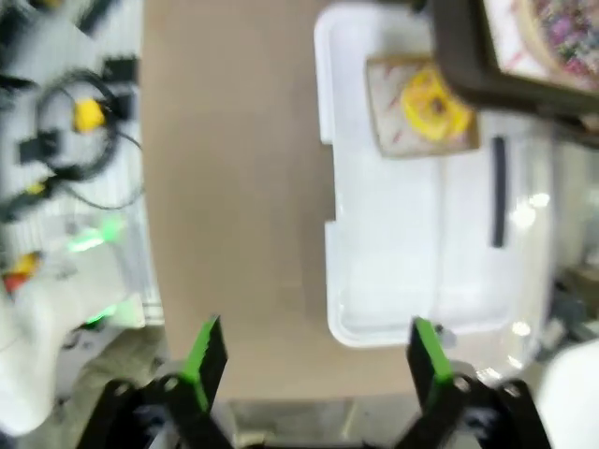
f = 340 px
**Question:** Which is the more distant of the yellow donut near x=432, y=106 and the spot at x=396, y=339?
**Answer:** The spot at x=396, y=339.

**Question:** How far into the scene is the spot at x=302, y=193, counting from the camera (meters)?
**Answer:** ~0.447 meters.

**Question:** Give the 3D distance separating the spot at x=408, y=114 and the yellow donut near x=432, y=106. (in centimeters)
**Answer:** ~3.5 centimeters.

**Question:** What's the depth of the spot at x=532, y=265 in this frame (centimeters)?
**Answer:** ~45.4 centimeters.

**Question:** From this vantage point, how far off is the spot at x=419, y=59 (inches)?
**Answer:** ~14.9 inches.

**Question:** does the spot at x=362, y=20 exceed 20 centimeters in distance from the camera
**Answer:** Yes.

